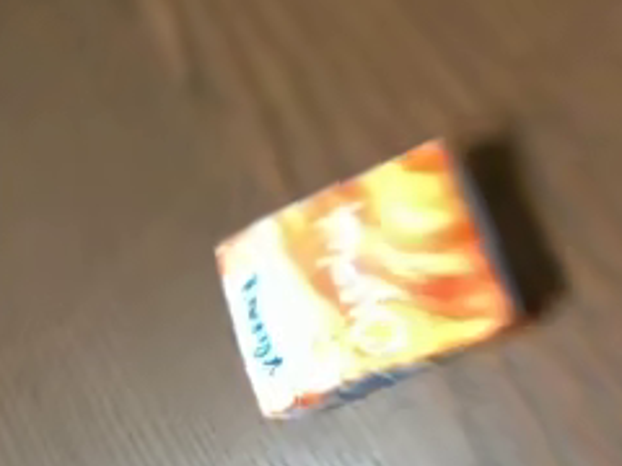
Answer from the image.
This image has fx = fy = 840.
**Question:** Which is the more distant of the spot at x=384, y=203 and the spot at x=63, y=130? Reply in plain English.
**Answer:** Of the spot at x=384, y=203 and the spot at x=63, y=130, the one farther from the camera is the spot at x=63, y=130.

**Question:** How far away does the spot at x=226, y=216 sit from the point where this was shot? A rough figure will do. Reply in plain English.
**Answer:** The spot at x=226, y=216 appears at a camera distance of 268 millimeters.

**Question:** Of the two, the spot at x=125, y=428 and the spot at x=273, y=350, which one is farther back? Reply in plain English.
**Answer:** In this photo, of the spot at x=125, y=428 and the spot at x=273, y=350, the more distant one is the spot at x=125, y=428.

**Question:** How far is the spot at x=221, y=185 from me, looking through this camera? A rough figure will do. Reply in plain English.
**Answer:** The picture puts the spot at x=221, y=185 at a depth of 272 millimeters.

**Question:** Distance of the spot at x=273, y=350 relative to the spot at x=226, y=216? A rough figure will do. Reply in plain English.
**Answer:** Measured in 3D, the distance from the spot at x=226, y=216 to the spot at x=273, y=350 is 61 millimeters.

